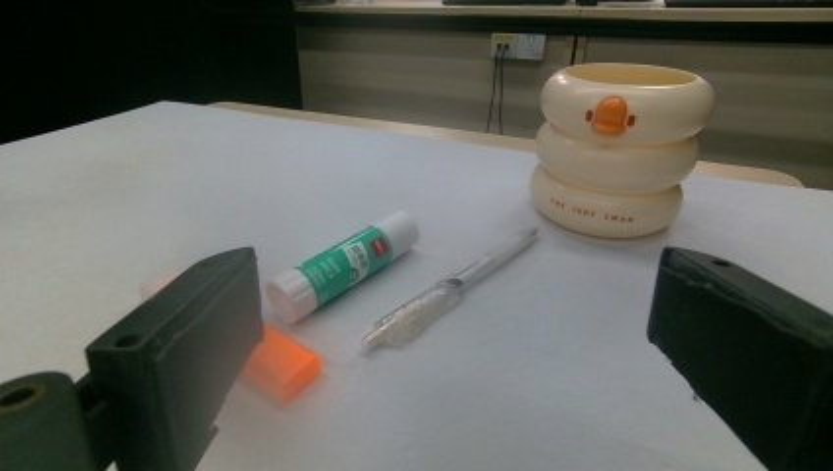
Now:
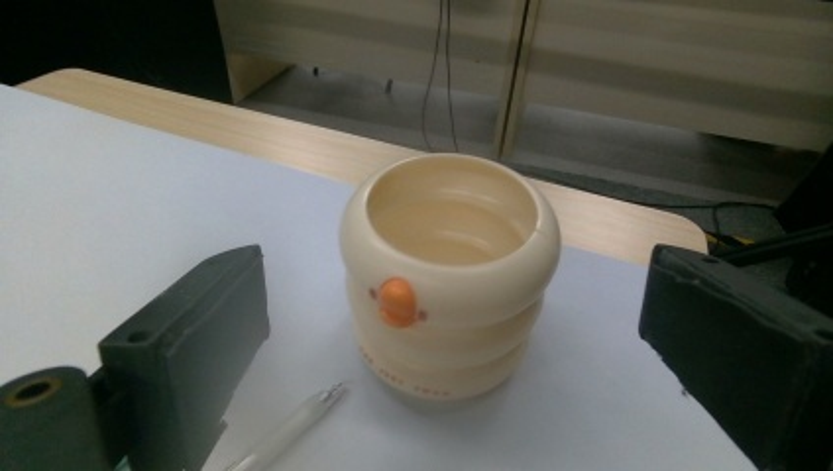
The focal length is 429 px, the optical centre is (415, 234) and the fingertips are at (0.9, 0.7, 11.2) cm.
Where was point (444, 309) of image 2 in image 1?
[649, 113]
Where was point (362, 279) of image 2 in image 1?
[579, 108]
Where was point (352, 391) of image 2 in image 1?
[545, 235]
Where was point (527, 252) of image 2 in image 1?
[699, 85]
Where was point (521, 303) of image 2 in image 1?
[698, 121]
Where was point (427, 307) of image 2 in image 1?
[636, 112]
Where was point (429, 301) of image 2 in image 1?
[638, 106]
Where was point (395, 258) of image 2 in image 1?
[607, 86]
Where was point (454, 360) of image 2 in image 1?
[643, 177]
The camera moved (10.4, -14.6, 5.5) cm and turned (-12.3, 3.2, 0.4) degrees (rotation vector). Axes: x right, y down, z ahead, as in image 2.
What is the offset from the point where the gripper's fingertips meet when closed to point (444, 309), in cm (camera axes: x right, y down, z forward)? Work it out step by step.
Same point in image 1: (649, 113)
Lens distortion: small
Without the rotation = (649, 113) rotated by (12.3, -3.2, -0.4) degrees = (637, 9)
Shift in y = 9 - 309 = -300 px
Pixels from centre = 9 - 234 = -225 px
Depth = (focal length · move down - pixels from centre · move ahead) / shift = (429 · (-14.6) - (-225) · 5.5) / (-300) = (-6263.4 - (-1237.5)) / (-300) = -5025.9 / (-300) = 16.8 cm
Right of the camera = (x - centre x) · depth / focal length = (444 - 415) · 16.8 / 429 = 1.1 cm
Down from the camera = (y - centre y) · depth / focal length = (309 - 234) · 16.8 / 429 = 2.9 cm
Offset = (right, down, depth) - fingertips = (1.1, 2.9, 16.8) - (0.9, 0.7, 11.2) = (0.2, 2.2, 5.6) cm
Would the fingertips close on that exact spot? no
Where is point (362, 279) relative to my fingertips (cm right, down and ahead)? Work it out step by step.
Same point in image 1: (579, 108)
Lens distortion: small
Without the rotation = (579, 108) rotated by (12.3, -3.2, -0.4) degrees = (564, 2)
Shift in y = 2 - 279 = -277 px
Pixels from centre = 2 - 234 = -232 px
Depth = (focal length · move down - pixels from centre · move ahead) / shift = (429 · (-14.6) - (-232) · 5.5) / (-277) = (-6263.4 - (-1276)) / (-277) = -4987.4 / (-277) = 18.0 cm
Right of the camera = (x - centre x) · depth / focal length = (362 - 415) · 18.0 / 429 = -2.2 cm
Down from the camera = (y - centre y) · depth / focal length = (279 - 234) · 18.0 / 429 = 1.9 cm
Offset = (right, down, depth) - fingertips = (-2.2, 1.9, 18.0) - (0.9, 0.7, 11.2) = (-3.1, 1.2, 6.8) cm
Would the fingertips close on that exact spot? no
